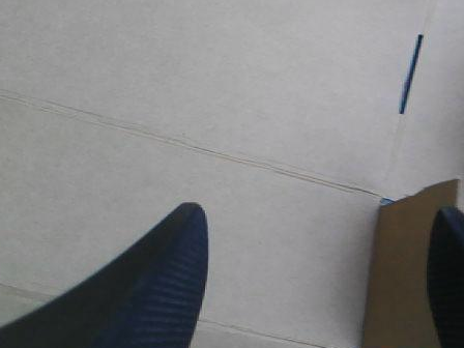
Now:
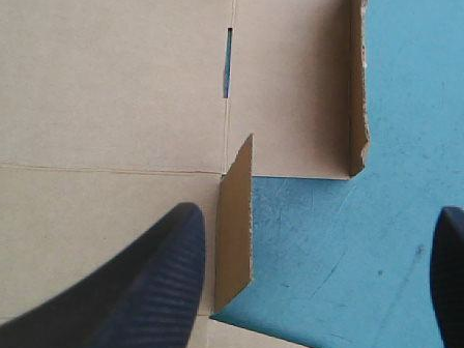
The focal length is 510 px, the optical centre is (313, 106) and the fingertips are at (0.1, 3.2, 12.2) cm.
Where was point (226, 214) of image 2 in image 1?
[393, 252]
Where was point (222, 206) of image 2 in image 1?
[383, 236]
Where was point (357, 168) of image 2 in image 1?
out of view
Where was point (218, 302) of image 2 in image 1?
[367, 344]
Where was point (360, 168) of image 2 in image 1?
out of view
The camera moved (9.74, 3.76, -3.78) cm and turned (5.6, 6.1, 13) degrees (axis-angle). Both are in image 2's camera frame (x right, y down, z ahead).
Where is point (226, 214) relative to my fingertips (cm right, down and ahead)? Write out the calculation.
Match in image 1: (393, 252)
Lens distortion: small
Corrected for the turn = (393, 252) rotated by (-5.6, -6.1, -13) degrees = (377, 288)
Parallax in x = 377 − 226 = 151 px
Pixels from centre = 377 − 313 = 64 px
Depth = (focal length × move right − pixels from centre × move ahead) / parallax = (510 × 9.74 − 64 × (-3.78)) / 151 = (4967.4 − (-241.92)) / 151 = 5209.32 / 151 = 34.5 cm
Right of the camera = (x − centre x) × depth / focal length = (226 − 313) × 34.5 / 510 = -5.9 cm
Down from the camera = (y − centre y) × depth / focal length = (214 − 106) × 34.5 / 510 = 7.3 cm
Offset = (right, down, depth) − fingertips = (-5.9, 7.3, 34.5) − (0.1, 3.2, 12.2) = (-6.0, 4.1, 22.3) cm
Is that point where the fingertips would close? no
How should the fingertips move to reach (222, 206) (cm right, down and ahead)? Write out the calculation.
Match in image 1: (383, 236)
Lens distortion: small
Corrected for the turn = (383, 236) rotated by (-5.6, -6.1, -13) degrees = (363, 275)
Parallax in x = 363 − 222 = 141 px
Pixels from centre = 363 − 313 = 50 px
Depth = (focal length × move right − pixels from centre × move ahead) / parallax = (510 × 9.74 − 50 × (-3.78)) / 141 = (4967.4 − (-189)) / 141 = 5156.4 / 141 = 36.6 cm
Right of the camera = (x − centre x) × depth / focal length = (222 − 313) × 36.6 / 510 = -6.5 cm
Down from the camera = (y − centre y) × depth / focal length = (206 − 106) × 36.6 / 510 = 7.2 cm
Offset = (right, down, depth) − fingertips = (-6.5, 7.2, 36.6) − (0.1, 3.2, 12.2) = (-6.6, 4.0, 24.4) cm
Is that point where the fingertips would close? no
